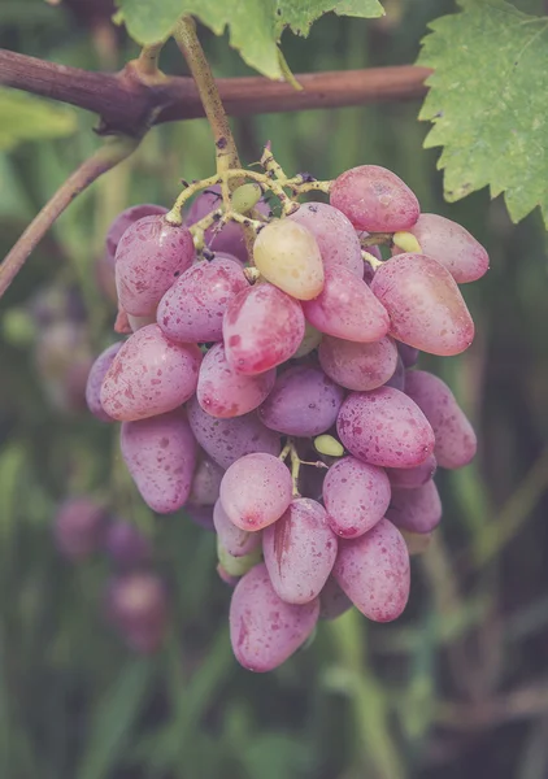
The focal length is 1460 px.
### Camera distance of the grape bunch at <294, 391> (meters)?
0.454 m

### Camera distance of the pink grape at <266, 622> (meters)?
0.466 m

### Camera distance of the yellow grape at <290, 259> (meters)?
0.426 m

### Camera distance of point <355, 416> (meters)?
0.457 m

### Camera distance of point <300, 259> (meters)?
0.426 m

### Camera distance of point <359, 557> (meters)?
0.460 m

